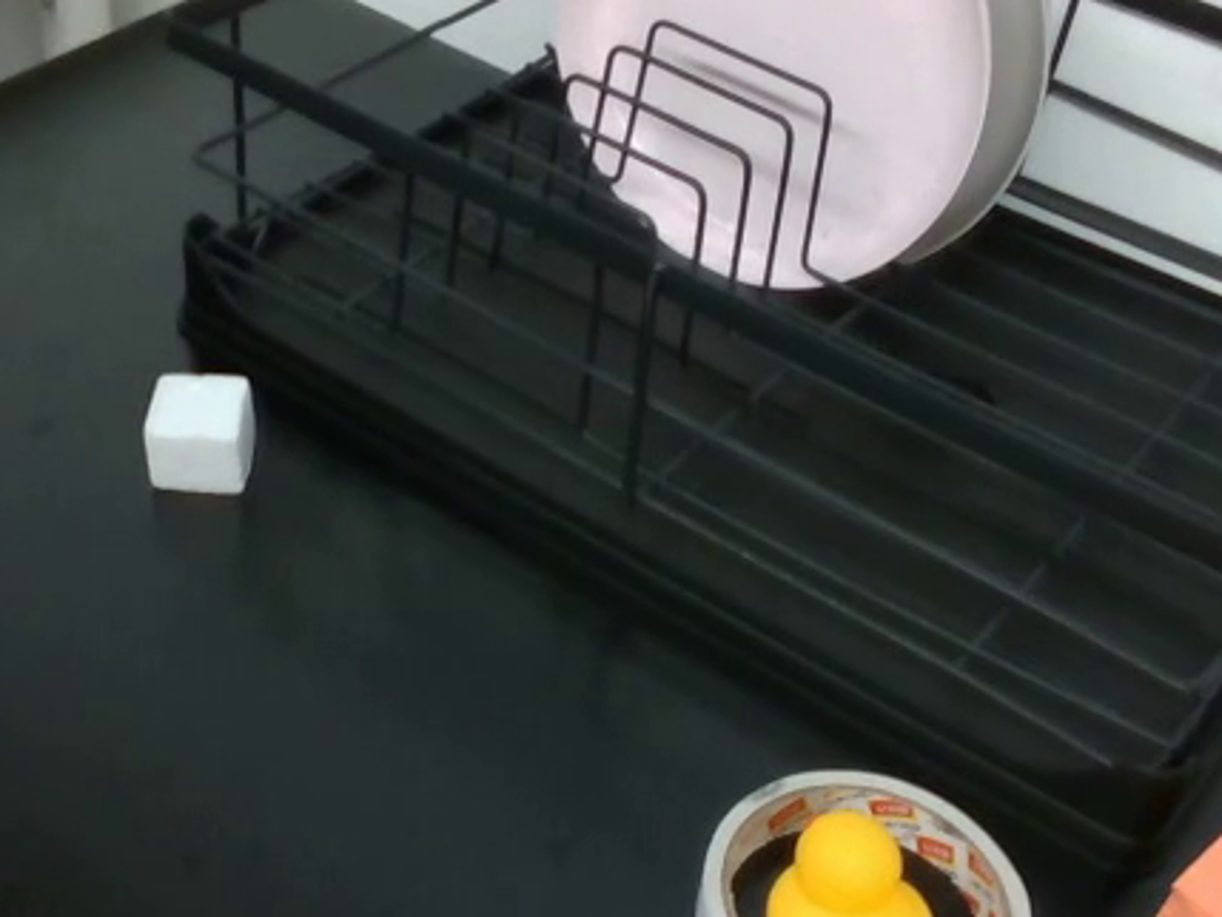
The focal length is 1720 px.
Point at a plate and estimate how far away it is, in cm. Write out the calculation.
Location: (770, 52)
Endpoints: (568, 84), (989, 84)
Size in pixels = 989 - 568 = 421 px
True size ≈ 17.4 cm
Depth = focal length × true size / size in pixels = 1720 × 17.4 / 421 = 71.1 cm
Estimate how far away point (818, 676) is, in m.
0.59
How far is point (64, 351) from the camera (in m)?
0.69
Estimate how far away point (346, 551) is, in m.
0.62
